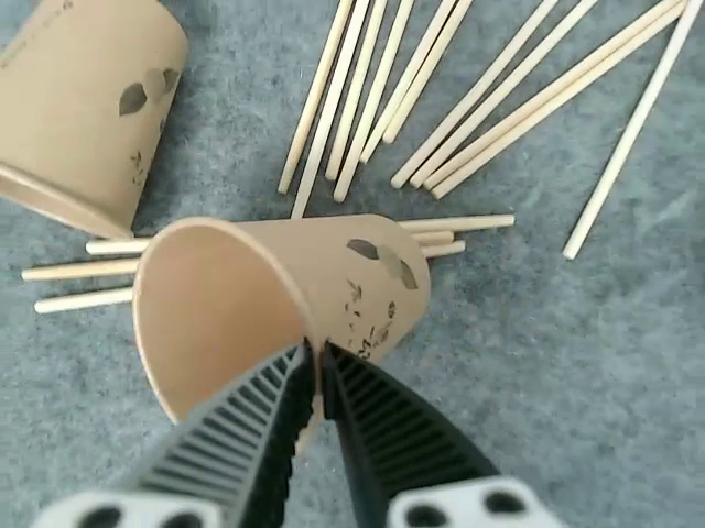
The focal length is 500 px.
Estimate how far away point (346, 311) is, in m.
0.140
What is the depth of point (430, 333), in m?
0.222
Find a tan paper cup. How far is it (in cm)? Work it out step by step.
Pixel: (228, 294)
Endpoints: (135, 334), (419, 248)
Size in pixels = √((419 - 135)² + (334 - 248)²) = 297 px
True size ≈ 10.4 cm
Distance = focal length × true size / size in pixels = 500 × 10.4 / 297 = 17.5 cm
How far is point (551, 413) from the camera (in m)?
0.221
